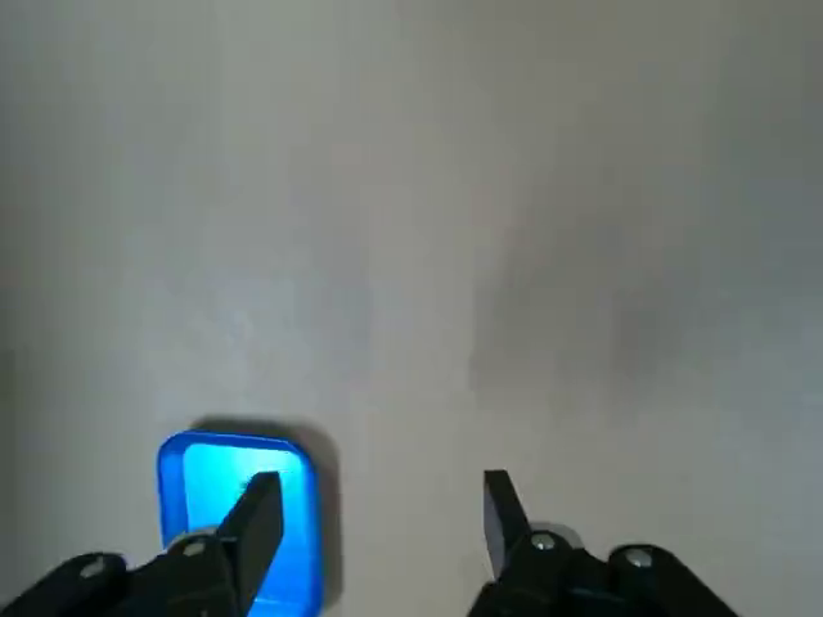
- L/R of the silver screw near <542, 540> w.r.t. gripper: right
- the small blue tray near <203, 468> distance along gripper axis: 10.3 centimeters
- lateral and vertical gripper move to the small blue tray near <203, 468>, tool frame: left 10.3 centimeters, down 4.1 centimeters
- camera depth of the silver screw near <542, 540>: 10.2 centimeters
